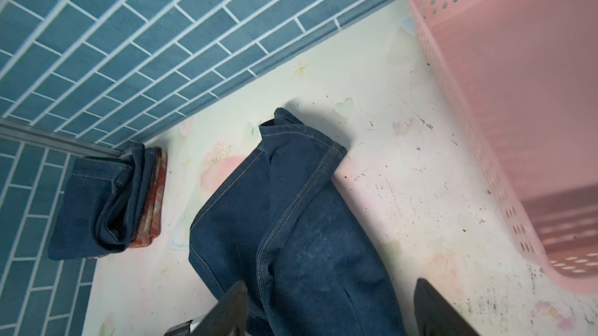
Sliding the camera sideways to centre the pink perforated basket at (530,23), which way should it move, right or left? -> right
Is it false that the pink perforated basket at (530,23) sits left of the photo's centre? -> yes
